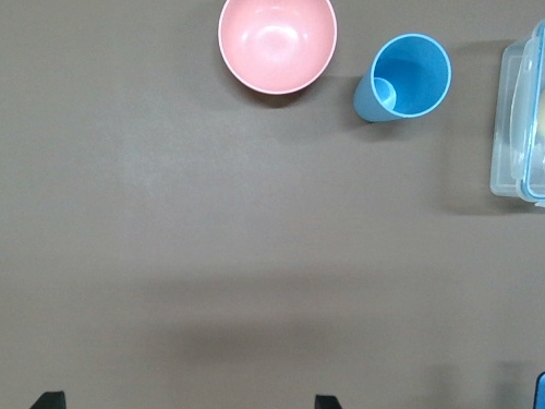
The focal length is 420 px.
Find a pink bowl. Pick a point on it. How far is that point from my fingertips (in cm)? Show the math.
Where the fingertips would meet: at (194, 404), depth ≈ 16.4 cm
Pink bowl: at (276, 38), depth ≈ 51.5 cm
Forward = object depth − fingertip depth = 51.5 − 16.4 = 35.1 cm
Right of the fingertips ≈ 7.8 cm
Down from the fingertips ≈ -31.9 cm
Distance = √(forward² + right² + down²) = √(35.1² + 7.8² + (-31.9)²) = 48.1 cm
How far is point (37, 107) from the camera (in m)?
0.538
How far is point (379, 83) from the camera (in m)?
0.529
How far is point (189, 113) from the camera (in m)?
0.538
